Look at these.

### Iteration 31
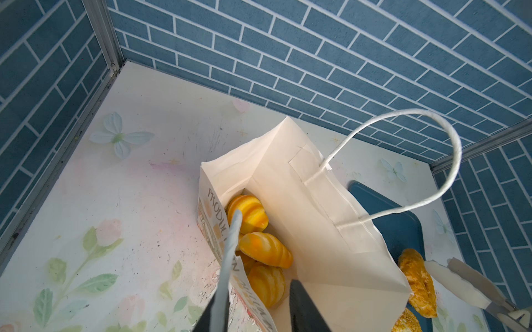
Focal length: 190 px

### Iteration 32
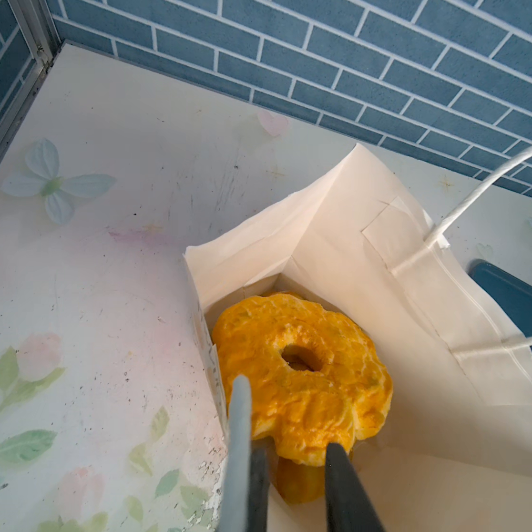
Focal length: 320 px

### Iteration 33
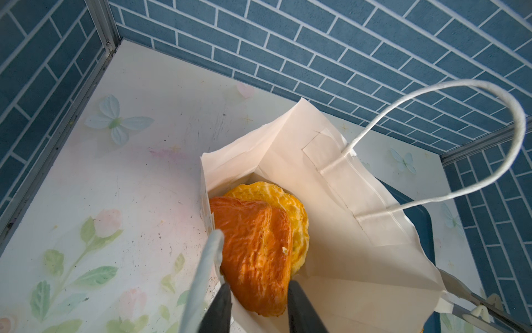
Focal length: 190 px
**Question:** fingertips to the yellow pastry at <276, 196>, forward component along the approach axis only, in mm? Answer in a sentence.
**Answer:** The approach depth from the fingertips to the yellow pastry at <276, 196> is about 141 mm.

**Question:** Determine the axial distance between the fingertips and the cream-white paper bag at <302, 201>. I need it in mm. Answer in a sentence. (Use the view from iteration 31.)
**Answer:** Counting only the direction the gripper points, the cream-white paper bag at <302, 201> is ahead of the jaw tips by 154 mm.

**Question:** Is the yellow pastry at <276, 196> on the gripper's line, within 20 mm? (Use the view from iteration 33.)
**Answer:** Nope

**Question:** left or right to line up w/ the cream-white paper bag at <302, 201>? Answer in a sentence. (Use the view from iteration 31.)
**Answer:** The cream-white paper bag at <302, 201> lies to the gripper's right.

